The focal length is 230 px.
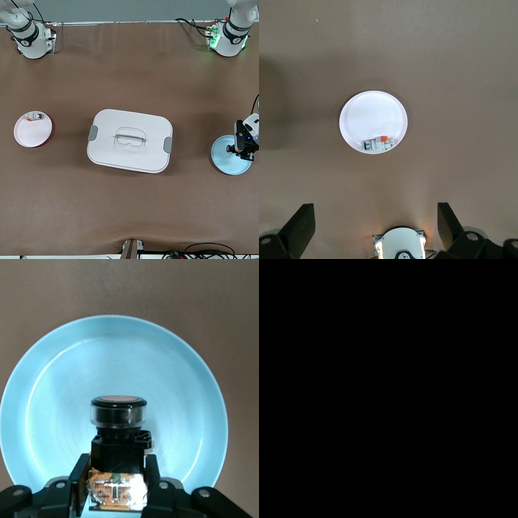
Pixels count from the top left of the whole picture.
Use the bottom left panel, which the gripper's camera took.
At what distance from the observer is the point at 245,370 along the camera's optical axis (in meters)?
0.194

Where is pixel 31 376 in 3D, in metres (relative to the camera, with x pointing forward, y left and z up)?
(0.194, 0.082, 0.011)

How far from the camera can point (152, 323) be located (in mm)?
180

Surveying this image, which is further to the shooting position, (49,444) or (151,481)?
(49,444)

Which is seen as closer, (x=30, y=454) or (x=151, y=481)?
(x=151, y=481)

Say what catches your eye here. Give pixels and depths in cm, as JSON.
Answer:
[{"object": "orange switch", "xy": [119, 435], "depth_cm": 14.1}, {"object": "blue plate", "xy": [29, 421], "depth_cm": 20.1}]

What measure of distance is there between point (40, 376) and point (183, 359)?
120 mm

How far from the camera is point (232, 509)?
9.7cm

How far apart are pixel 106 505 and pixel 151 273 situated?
0.591ft

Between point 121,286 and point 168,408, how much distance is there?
112 mm

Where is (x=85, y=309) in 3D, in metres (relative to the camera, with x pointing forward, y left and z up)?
(0.201, 0.038, 0.069)

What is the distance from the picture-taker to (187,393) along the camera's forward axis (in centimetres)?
19.1

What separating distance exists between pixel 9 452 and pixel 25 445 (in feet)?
0.044

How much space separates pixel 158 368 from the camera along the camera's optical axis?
192 millimetres

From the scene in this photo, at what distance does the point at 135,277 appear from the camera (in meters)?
0.196

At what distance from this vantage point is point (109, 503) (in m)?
0.139

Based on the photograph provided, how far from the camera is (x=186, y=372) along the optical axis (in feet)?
0.615
